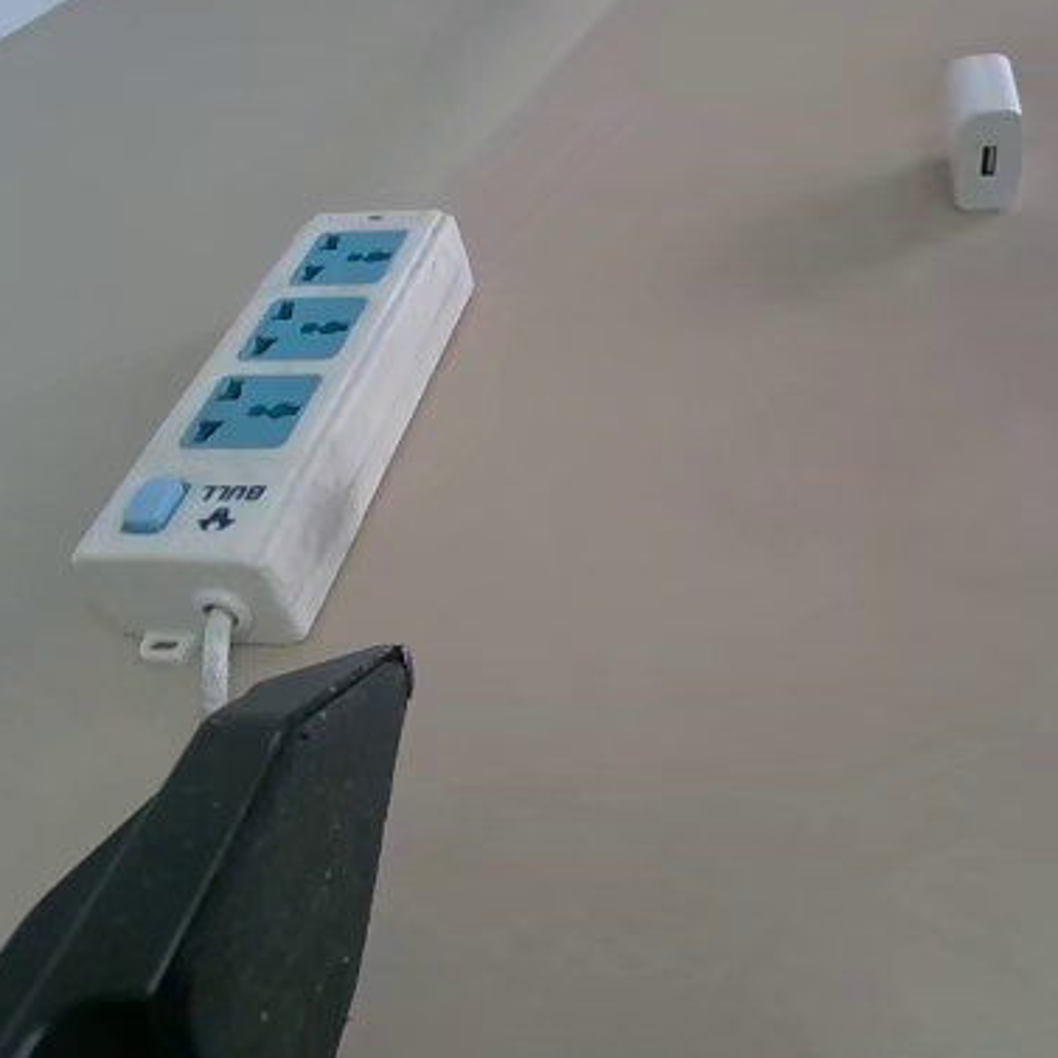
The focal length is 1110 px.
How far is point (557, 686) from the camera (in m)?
0.276
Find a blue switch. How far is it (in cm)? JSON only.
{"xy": [161, 498], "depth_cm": 28.2}
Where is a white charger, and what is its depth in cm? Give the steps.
Position in the image: (983, 85)
Edges: (949, 133), (1020, 133)
Span in pixels = 1020 - 949 = 71 px
Real span ~ 2.4 cm
Distance from the camera = focal length * real span / span in pixels = 1110 * 2.4 / 71 = 37.5 cm
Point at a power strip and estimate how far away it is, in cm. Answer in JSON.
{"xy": [234, 514], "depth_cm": 27.7}
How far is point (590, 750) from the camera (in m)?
0.261
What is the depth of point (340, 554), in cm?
30.6
